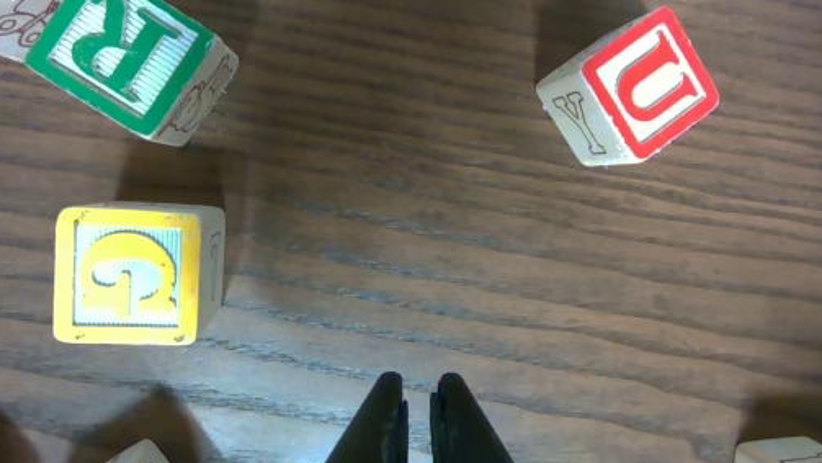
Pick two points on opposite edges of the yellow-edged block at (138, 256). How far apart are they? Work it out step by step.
Actual size ≈ 3.1 cm
Opposite edges: (137, 344), (140, 205)
Apparent size = √((140 - 137)² + (344 - 205)²) = 139 px
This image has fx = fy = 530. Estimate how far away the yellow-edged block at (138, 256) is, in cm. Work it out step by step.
Distance from the camera = focal length · actual size / apparent size = 530 · 3.1 / 139 = 11.8 cm
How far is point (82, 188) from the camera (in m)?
0.142
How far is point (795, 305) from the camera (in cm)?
18.1
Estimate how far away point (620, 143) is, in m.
0.137
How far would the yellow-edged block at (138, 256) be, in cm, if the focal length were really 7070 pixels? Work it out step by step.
Distance from the camera = focal length · actual size / apparent size = 7070 · 3.1 / 139 = 157.7 cm
